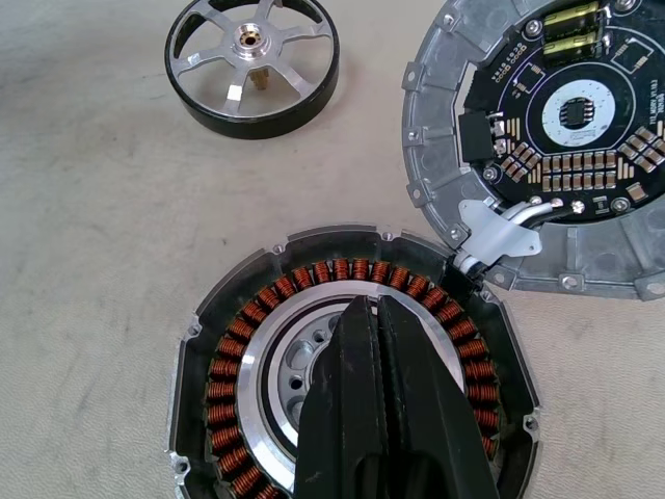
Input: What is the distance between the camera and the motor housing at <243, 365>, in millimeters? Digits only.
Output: 110
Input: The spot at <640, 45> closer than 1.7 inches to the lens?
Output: no
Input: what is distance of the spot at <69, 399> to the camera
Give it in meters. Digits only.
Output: 0.133
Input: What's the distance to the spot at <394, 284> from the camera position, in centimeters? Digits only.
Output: 12.0
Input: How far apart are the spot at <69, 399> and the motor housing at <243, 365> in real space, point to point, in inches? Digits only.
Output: 2.7
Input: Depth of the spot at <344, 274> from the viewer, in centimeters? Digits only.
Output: 12.3
